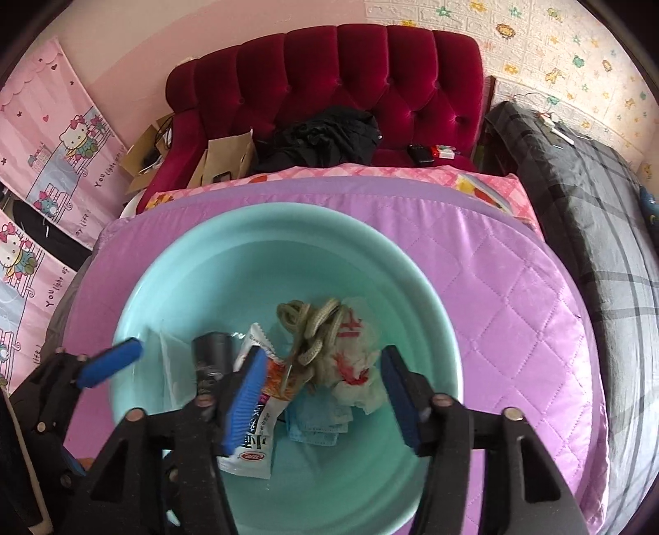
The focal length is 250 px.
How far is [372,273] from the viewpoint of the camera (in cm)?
16.9

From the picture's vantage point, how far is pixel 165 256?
0.187 metres

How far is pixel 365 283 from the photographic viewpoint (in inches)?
6.97

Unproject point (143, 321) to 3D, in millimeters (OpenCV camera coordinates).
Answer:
(-162, 32, 183)

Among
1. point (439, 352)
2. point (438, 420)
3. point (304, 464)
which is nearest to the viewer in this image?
point (438, 420)

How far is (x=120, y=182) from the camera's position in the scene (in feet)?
3.272

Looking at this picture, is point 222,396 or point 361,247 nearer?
point 222,396

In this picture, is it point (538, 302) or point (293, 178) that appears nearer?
point (538, 302)

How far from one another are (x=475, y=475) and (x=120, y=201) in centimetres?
168.5

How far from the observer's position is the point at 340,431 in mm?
187

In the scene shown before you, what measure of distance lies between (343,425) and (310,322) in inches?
3.85

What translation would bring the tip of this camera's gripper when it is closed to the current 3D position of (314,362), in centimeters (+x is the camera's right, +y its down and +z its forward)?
(-0.9, 1.7, 4.2)

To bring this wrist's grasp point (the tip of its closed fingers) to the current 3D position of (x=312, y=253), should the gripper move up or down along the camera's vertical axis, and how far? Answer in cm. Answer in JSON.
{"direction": "up", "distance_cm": 6.1}

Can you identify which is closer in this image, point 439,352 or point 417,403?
point 417,403

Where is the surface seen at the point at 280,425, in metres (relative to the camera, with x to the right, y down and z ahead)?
(-0.040, 0.127, 0.203)

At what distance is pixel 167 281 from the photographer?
19.4 cm

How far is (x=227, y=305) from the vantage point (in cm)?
23.8

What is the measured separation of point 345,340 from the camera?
0.589 feet

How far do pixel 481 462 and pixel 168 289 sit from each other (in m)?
0.328

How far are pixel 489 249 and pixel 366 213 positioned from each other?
0.489ft

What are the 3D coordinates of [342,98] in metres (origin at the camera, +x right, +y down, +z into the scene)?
(0.060, -0.653, 0.704)

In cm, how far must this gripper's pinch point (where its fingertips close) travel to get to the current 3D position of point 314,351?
3.5

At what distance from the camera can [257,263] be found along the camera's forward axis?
0.714ft

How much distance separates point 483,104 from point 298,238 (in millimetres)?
1193

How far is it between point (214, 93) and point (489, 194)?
97.2 cm

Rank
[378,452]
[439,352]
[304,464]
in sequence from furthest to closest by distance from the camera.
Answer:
[304,464], [378,452], [439,352]

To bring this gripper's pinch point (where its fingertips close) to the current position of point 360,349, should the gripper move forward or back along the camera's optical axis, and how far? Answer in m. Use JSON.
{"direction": "forward", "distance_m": 0.047}
